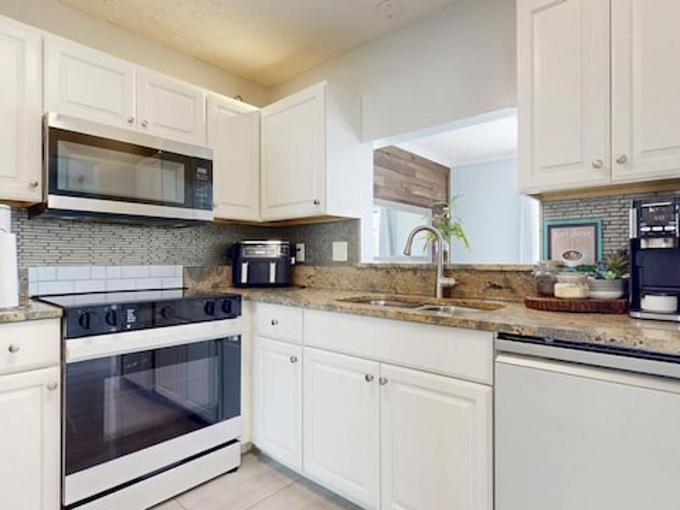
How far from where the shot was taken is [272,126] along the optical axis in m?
2.52

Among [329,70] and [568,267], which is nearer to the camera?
[568,267]

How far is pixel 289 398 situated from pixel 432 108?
1651 millimetres

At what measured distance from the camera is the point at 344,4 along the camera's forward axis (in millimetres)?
2047

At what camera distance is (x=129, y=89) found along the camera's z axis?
2033 millimetres

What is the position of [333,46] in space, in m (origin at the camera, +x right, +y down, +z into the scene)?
(-0.04, -1.28, 2.45)

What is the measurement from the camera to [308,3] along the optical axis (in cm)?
204

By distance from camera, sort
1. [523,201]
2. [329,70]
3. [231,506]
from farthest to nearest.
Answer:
1. [523,201]
2. [329,70]
3. [231,506]

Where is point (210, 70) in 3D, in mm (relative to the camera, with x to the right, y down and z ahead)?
(-861, -1235, 2693)

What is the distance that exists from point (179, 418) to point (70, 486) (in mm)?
441

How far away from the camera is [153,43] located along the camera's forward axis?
7.95 feet

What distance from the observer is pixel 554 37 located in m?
1.38

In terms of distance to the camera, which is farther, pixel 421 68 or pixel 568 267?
pixel 421 68

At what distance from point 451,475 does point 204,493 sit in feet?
3.90

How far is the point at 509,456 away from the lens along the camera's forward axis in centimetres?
118

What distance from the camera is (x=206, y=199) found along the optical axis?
2205 mm

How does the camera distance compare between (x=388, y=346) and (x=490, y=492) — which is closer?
(x=490, y=492)

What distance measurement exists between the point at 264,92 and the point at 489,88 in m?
1.76

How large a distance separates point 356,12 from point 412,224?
2378 millimetres

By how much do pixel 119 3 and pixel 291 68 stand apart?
3.39 ft

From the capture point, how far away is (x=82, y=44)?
6.84 ft

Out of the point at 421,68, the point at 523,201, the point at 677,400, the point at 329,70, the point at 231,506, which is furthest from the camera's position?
the point at 523,201

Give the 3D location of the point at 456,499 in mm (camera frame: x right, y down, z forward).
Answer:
(392, 816, 1313)
